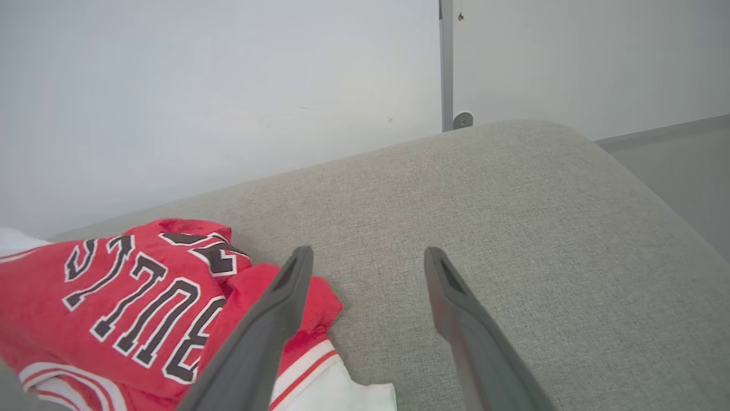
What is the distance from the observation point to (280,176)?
0.416 metres

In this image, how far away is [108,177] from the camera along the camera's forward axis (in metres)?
0.571

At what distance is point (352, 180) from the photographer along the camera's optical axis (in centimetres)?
35.9

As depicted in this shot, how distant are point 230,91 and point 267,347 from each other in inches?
19.99

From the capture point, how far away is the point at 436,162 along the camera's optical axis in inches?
13.77

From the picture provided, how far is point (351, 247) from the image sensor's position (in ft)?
0.912

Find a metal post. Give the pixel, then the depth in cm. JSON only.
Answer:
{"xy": [447, 63], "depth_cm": 48.8}

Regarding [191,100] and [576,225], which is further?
[191,100]

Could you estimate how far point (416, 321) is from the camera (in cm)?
21.8

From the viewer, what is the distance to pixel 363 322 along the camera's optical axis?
0.740 ft

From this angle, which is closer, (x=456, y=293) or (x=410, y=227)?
(x=456, y=293)

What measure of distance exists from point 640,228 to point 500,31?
416 mm

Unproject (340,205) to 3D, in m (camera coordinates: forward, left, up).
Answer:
(0.326, 0.027, -0.001)

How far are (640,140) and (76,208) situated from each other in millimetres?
1339

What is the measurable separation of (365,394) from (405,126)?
467mm

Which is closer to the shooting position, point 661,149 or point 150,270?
point 150,270

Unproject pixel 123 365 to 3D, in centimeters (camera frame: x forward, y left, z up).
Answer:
(18.5, 16.3, -10.9)

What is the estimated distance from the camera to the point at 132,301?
20.1cm

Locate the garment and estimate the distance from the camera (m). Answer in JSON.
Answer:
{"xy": [149, 297], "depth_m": 0.202}
